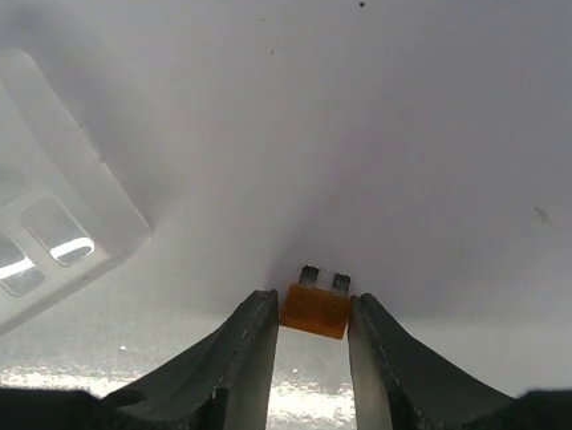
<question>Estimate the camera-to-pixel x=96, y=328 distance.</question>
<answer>Approximately 0.156 meters.</answer>
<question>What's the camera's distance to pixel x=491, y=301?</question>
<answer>0.148 meters from the camera.</answer>
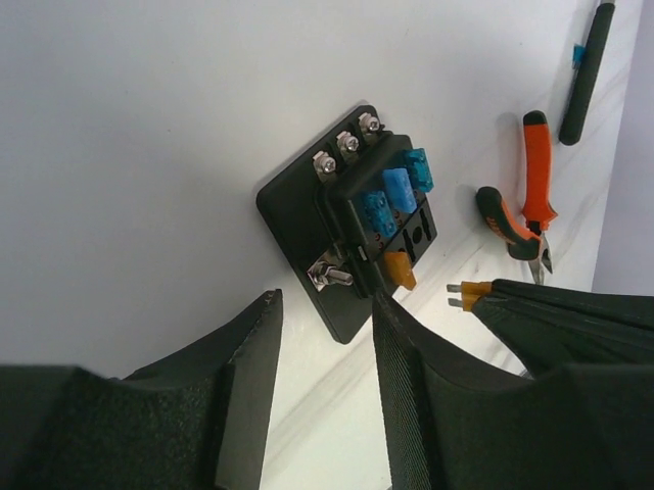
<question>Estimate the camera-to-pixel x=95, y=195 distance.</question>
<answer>Approximately 0.105 meters.</answer>
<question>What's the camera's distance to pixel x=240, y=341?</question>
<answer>0.094 meters from the camera.</answer>
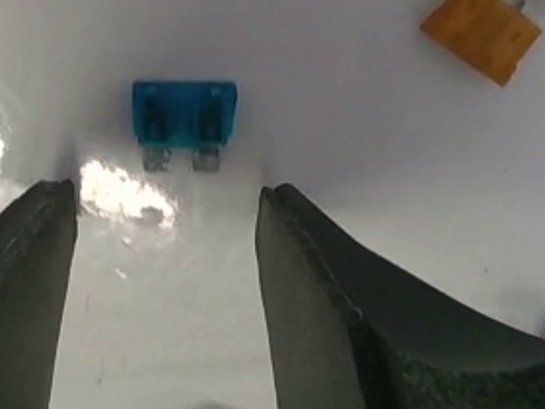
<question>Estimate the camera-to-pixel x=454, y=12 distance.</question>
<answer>Approximately 0.137 meters.</answer>
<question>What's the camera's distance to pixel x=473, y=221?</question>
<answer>0.165 meters from the camera.</answer>
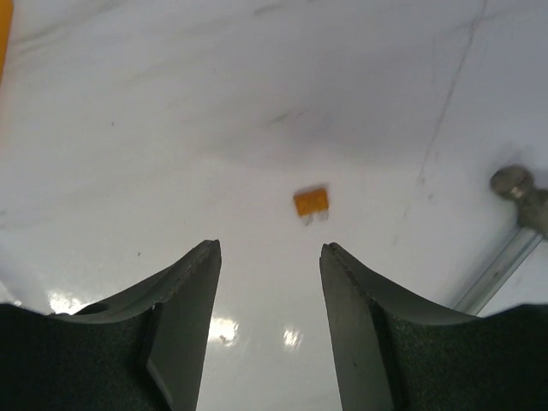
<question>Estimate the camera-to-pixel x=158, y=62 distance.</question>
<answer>Approximately 0.168 meters.</answer>
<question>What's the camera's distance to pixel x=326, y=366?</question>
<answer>0.227 meters from the camera.</answer>
